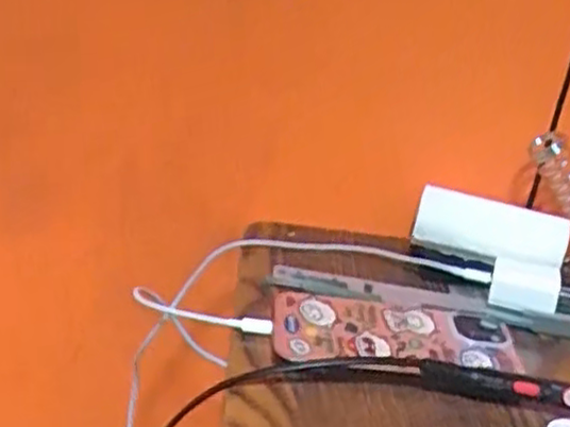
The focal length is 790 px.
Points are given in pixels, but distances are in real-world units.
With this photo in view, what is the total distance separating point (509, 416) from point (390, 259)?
0.142 m

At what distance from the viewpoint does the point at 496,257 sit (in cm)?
50.0

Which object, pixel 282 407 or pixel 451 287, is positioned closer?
pixel 282 407

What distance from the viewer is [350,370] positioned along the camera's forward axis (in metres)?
0.421

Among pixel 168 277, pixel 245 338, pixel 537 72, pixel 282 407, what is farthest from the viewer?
pixel 168 277

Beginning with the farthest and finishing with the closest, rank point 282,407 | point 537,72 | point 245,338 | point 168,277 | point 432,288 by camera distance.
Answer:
point 168,277
point 537,72
point 432,288
point 245,338
point 282,407

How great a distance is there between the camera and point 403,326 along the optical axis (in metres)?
0.454

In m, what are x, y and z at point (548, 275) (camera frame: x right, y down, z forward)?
(0.162, 0.038, 0.481)

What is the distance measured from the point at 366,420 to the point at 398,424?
0.017 meters

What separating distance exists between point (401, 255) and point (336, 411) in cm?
14.7

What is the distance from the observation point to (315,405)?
1.342ft

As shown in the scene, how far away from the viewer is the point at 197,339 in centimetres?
59.6

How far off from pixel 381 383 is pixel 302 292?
0.246 ft

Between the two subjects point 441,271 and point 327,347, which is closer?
point 327,347

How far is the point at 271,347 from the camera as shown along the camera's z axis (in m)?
0.428

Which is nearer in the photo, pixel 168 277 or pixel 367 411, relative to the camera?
pixel 367 411

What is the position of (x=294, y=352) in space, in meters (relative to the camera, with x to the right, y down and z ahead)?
(0.005, 0.075, 0.423)

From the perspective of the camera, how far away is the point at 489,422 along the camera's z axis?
0.414 metres

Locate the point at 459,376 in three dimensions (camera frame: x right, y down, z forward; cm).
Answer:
(9.2, 8.6, 41.3)

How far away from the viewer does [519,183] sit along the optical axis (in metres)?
0.550

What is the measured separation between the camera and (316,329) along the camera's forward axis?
439 millimetres

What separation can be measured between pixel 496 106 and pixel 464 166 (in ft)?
0.202

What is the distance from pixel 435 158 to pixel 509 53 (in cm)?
10.7
